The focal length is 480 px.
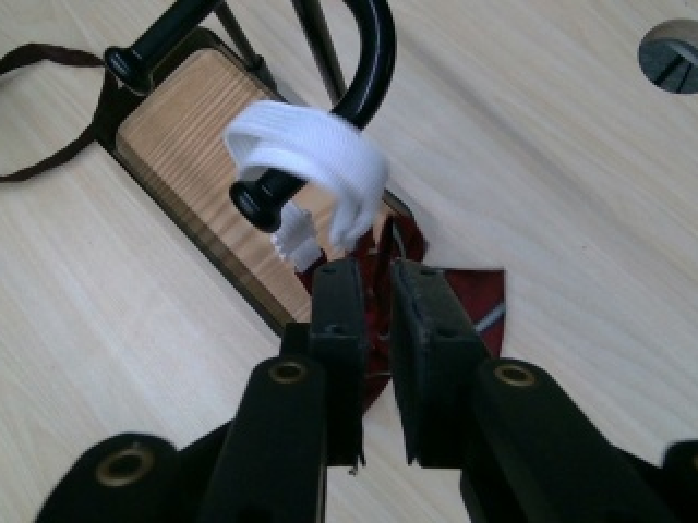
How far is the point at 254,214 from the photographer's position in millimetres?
97

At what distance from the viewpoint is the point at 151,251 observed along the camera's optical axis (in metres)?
0.300

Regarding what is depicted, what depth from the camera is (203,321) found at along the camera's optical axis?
0.289 m

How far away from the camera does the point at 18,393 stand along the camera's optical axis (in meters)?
0.291

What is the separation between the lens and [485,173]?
0.289 metres

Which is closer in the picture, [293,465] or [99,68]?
[293,465]

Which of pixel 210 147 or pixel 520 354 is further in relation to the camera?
pixel 210 147

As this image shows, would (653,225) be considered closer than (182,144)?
Yes

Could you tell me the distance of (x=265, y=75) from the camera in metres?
0.295

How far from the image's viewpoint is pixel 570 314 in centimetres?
27.1

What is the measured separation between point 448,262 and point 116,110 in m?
0.233

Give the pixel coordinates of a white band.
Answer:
(313,149)

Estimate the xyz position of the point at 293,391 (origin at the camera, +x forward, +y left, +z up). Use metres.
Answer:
(0.065, 0.008, -0.018)

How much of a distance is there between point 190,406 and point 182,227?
0.109 metres

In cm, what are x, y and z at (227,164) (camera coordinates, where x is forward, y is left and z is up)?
(29.4, 7.6, 6.1)

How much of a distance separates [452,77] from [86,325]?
0.282 meters

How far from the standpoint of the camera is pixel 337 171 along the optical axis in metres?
0.096

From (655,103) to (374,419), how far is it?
0.816 ft
